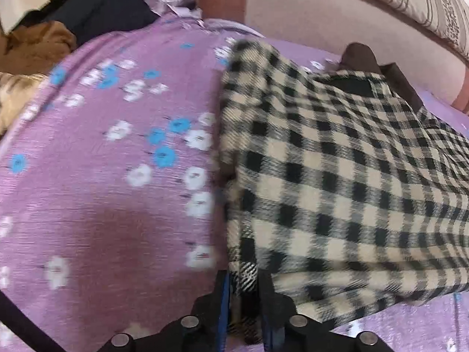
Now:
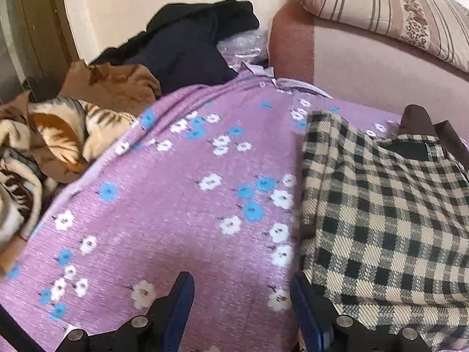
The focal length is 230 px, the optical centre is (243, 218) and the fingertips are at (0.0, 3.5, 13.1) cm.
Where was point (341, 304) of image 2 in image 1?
[272, 263]
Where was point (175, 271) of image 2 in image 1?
[85, 239]
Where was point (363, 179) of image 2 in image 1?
[294, 112]
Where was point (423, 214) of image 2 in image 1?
[368, 153]
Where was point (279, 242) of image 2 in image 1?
[195, 188]
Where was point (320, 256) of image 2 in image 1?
[245, 200]
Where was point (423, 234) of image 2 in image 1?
[370, 177]
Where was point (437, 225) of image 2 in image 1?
[385, 167]
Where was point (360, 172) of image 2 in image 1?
[290, 105]
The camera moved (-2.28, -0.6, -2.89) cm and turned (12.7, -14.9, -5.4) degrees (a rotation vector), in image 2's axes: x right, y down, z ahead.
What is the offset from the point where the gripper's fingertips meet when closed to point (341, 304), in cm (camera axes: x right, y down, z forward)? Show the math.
In image 1: (272, 263)
Lens distortion: too large to triangulate
Depth by eye: about 14.5 cm
Right of the camera: about 7.0 cm
Down from the camera: about 6.1 cm
From the fingertips = (right, down, depth) - fingertips = (7.0, 6.1, 14.5) - (0.0, 3.5, 13.1) = (7.0, 2.6, 1.4) cm
Between the fingers? no
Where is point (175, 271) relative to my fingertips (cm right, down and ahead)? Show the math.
In image 1: (85, 239)
Lens distortion: too large to triangulate
Depth by eye: about 19.1 cm
Right of the camera: about -5.9 cm
Down from the camera: about 4.6 cm
From the fingertips = (right, down, depth) - fingertips = (-5.9, 4.6, 19.1) - (0.0, 3.5, 13.1) = (-5.9, 1.1, 6.0) cm
Between the fingers? no
